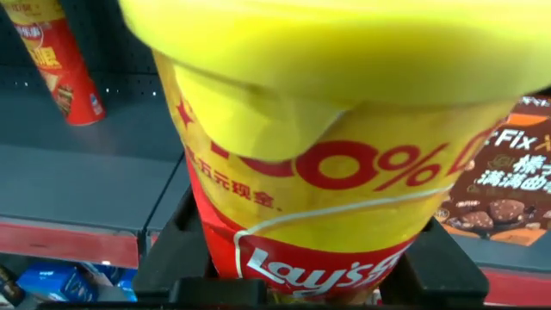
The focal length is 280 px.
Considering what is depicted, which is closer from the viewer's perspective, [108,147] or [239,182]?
[239,182]

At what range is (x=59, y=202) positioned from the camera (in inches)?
13.30

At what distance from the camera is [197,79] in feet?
0.137

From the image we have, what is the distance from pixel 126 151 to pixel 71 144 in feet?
0.303

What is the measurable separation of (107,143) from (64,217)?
13.1cm

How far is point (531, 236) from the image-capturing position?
29.4 cm

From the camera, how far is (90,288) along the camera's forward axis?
60.8 centimetres

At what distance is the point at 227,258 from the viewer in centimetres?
7.1

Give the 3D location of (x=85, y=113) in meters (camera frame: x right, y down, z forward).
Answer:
(-0.306, -0.062, 0.443)

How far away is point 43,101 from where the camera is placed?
0.498 meters

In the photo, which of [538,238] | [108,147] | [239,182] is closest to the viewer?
[239,182]

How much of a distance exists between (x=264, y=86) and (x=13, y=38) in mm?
649

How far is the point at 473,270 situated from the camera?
7.4 cm

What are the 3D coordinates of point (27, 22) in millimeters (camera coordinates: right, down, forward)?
(-323, -166, 357)

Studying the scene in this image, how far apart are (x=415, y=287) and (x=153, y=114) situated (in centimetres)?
47.5

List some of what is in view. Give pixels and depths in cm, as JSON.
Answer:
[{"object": "held chip can", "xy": [327, 129], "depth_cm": 4.1}]

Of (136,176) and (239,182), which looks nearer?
(239,182)

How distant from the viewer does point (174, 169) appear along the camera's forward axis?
380 millimetres
